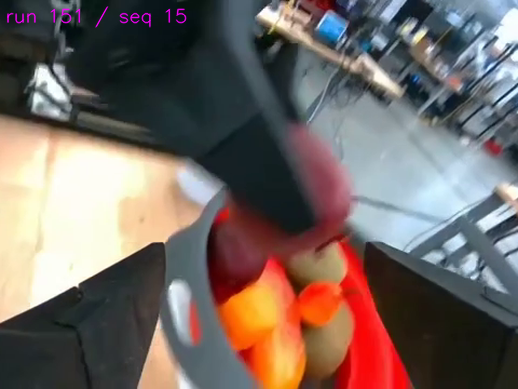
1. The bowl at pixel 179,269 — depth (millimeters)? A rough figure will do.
Roughly 189 mm.
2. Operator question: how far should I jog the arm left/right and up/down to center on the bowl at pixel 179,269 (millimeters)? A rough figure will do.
Needs 38 mm to the left and 47 mm down to point at the bowl at pixel 179,269.
